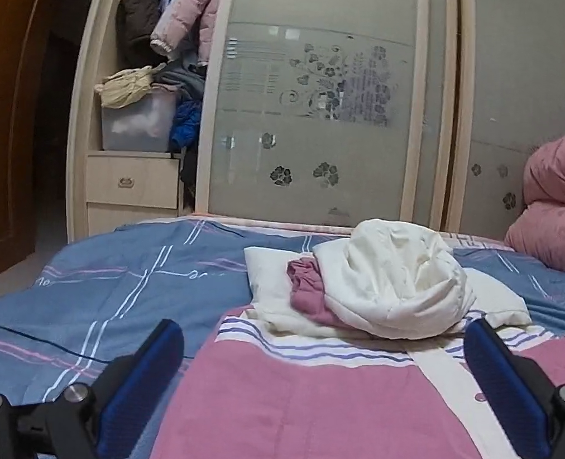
1. What's the camera's distance to point column 183, row 203?
1315mm
2. What's the camera's distance to point column 232, row 47?
1112mm
3. What's the camera's distance to point column 76, row 270?
588mm
4. What's the camera's distance to point column 469, row 227?
1288mm
5. What's the camera's distance to point column 418, row 264?
475mm
6. What's the camera's distance to point column 134, row 101?
1192mm
7. Work out how far point column 499, row 130 is from the camera's viewpoint.
1188mm
